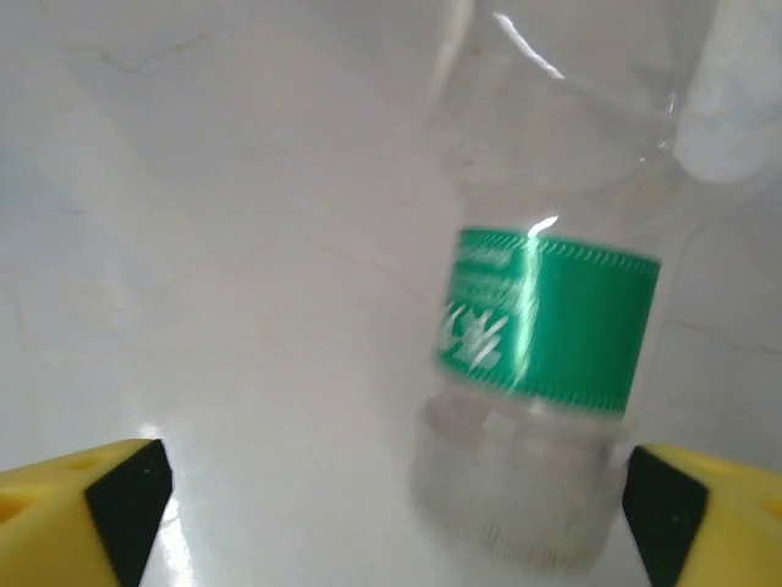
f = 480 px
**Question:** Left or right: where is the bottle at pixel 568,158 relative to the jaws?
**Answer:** right

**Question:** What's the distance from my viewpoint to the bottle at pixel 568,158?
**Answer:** 249 mm

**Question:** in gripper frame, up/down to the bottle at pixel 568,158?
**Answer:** up by 23 mm

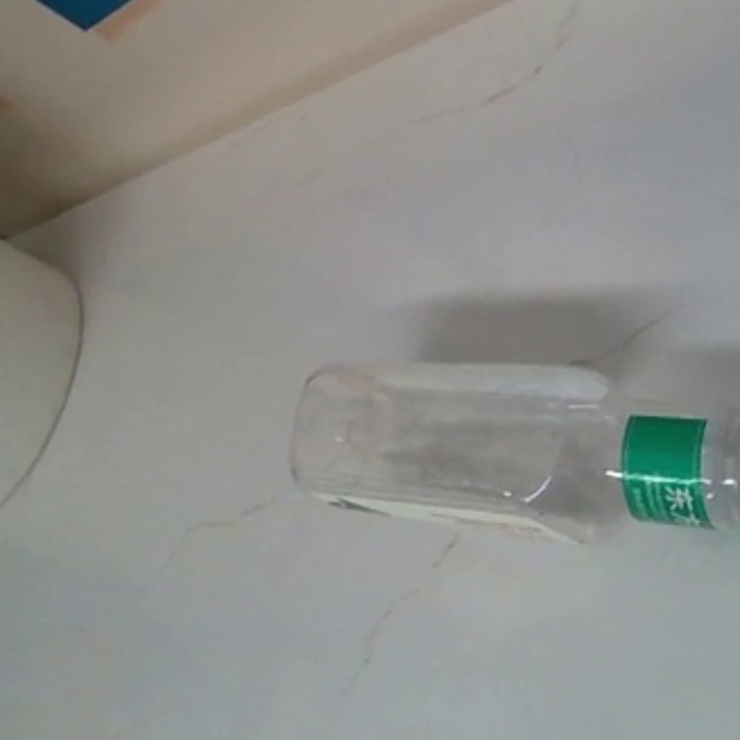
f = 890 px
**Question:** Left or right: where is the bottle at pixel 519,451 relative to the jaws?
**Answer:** right

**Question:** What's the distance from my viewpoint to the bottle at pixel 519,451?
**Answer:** 337 mm

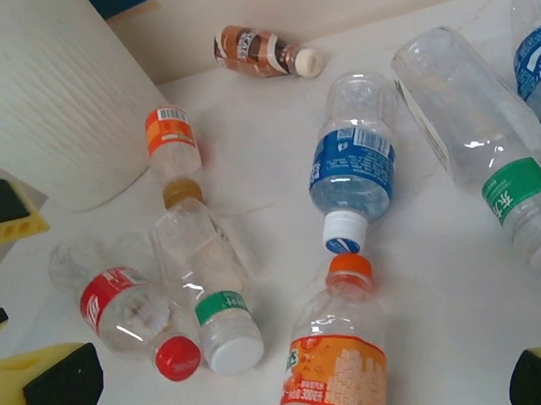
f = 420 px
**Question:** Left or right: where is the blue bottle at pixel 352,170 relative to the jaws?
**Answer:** right

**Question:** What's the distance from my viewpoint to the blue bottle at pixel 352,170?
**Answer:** 298 mm

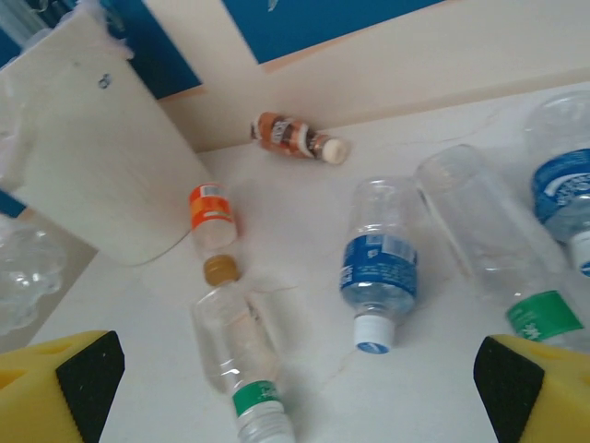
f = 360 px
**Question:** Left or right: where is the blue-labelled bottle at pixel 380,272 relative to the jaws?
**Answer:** right

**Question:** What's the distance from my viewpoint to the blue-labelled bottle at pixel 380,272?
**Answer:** 283 mm

